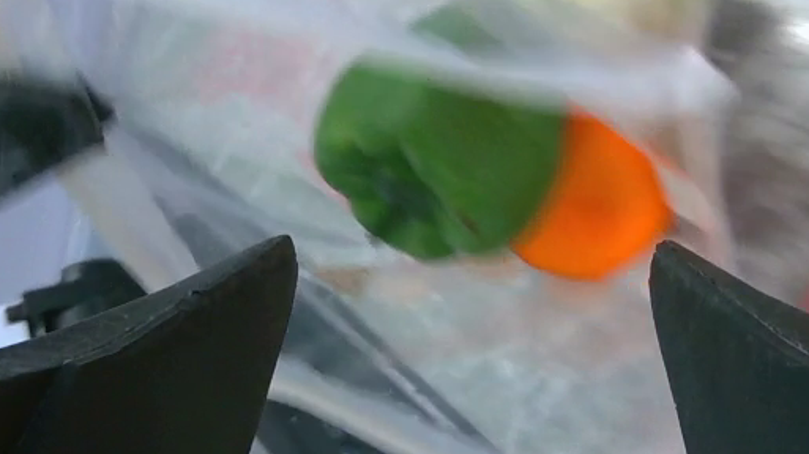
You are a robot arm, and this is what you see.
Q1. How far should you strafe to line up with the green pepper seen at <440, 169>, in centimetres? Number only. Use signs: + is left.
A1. 0.9

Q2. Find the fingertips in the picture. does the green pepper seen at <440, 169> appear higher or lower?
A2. higher

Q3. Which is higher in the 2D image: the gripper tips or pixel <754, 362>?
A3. the gripper tips

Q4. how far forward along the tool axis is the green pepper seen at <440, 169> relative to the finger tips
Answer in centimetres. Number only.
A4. 3.7

